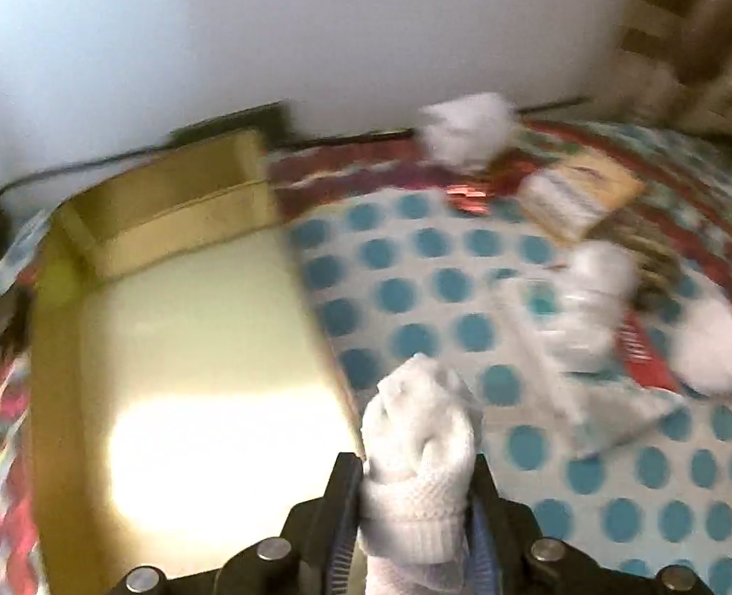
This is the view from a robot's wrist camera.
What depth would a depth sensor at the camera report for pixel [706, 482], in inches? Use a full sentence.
The distance between the lens and pixel [706, 482] is 5.7 inches.
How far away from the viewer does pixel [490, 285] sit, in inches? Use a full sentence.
The camera is separated from pixel [490, 285] by 8.5 inches.
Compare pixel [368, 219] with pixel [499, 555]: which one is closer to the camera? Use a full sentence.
The nearer to the camera, of pixel [368, 219] and pixel [499, 555], is pixel [499, 555].
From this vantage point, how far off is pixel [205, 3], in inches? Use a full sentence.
In camera coordinates, pixel [205, 3] has a depth of 9.7 inches.
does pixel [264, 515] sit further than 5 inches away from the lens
yes
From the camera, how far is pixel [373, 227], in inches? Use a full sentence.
The picture puts pixel [373, 227] at a depth of 9.6 inches.
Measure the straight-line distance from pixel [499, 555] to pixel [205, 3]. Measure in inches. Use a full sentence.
The 3D distance between pixel [499, 555] and pixel [205, 3] comes to 13.5 inches.
